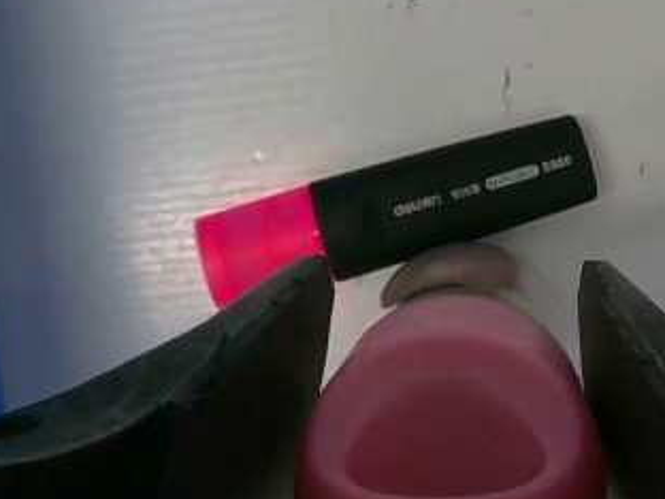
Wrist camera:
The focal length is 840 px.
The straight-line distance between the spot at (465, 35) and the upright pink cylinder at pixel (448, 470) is 5.9 inches.
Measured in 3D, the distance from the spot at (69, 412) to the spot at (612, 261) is 6.6 inches.
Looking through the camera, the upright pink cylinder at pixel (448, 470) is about 4.0 inches away.
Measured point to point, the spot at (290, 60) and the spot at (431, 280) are 2.9 inches apart.
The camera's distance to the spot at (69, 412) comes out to 3.4 inches.
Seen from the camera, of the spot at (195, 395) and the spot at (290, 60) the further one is the spot at (290, 60).
